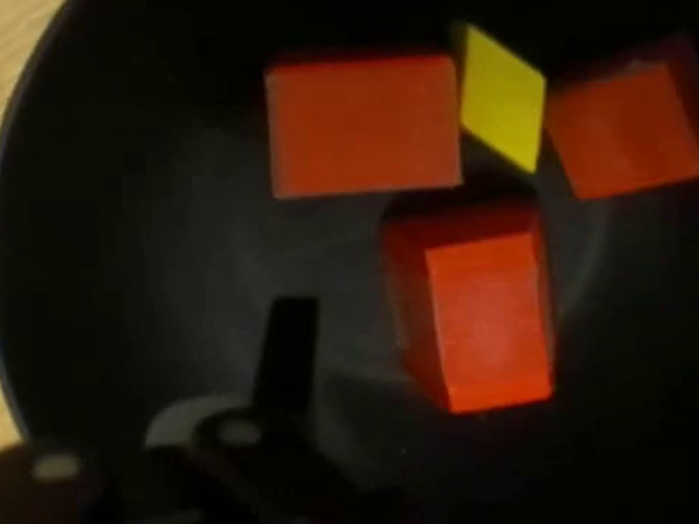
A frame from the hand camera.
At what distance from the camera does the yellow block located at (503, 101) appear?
221 mm.

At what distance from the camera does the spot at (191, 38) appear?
225 mm.

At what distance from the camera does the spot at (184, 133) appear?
245 mm.

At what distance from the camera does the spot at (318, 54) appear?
217 mm.

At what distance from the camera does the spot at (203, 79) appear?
240 mm.

